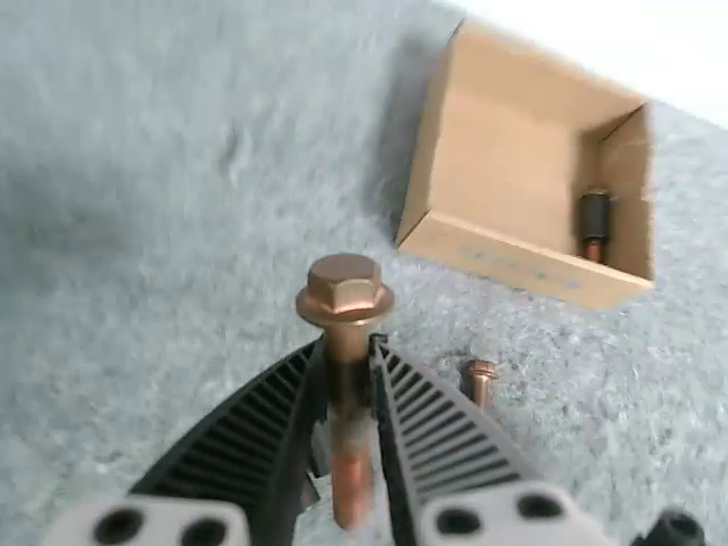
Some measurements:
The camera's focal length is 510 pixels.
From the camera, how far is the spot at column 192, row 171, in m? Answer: 0.311 m
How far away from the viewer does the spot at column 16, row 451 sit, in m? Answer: 0.242 m
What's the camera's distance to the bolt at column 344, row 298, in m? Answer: 0.110 m
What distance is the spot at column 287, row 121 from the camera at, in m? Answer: 0.338 m
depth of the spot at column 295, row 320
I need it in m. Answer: 0.294 m
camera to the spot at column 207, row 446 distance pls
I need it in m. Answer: 0.095 m
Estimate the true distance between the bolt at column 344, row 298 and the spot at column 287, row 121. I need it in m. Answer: 0.254 m
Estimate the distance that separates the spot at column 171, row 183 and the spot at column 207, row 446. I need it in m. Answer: 0.242 m
